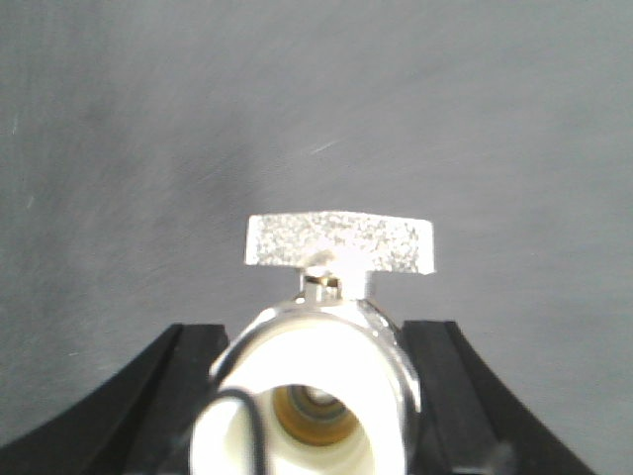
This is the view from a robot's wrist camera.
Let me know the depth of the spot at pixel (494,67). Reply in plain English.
The image puts the spot at pixel (494,67) at a depth of 30 centimetres.
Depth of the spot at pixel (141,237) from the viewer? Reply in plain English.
The spot at pixel (141,237) has a depth from the camera of 28 centimetres.
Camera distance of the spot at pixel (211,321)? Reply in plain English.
The spot at pixel (211,321) appears at a camera distance of 27 centimetres.
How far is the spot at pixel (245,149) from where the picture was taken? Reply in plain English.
The depth of the spot at pixel (245,149) is 28 centimetres.
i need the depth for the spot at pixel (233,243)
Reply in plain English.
From where the picture was taken, the spot at pixel (233,243) is about 28 centimetres away.
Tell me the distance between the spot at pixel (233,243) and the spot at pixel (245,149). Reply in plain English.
distance from the spot at pixel (233,243) to the spot at pixel (245,149) is roughly 6 centimetres
